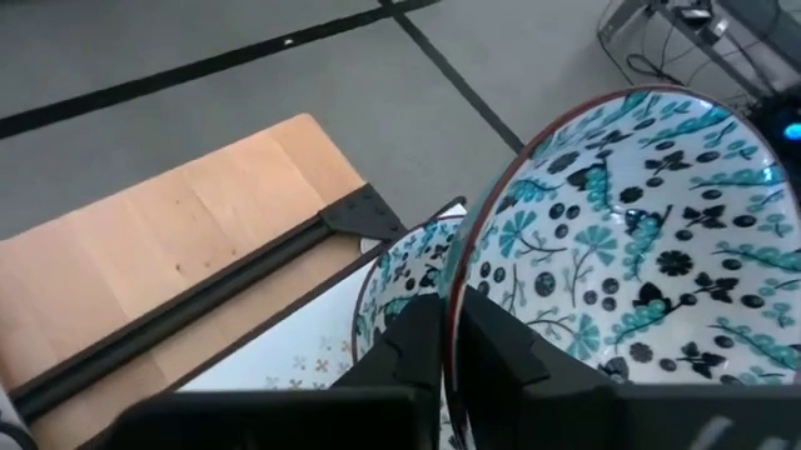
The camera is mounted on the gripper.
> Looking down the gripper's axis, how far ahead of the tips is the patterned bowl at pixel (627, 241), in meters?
About 0.045 meters, forward only.
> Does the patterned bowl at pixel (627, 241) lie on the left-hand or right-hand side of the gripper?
Hmm, right.
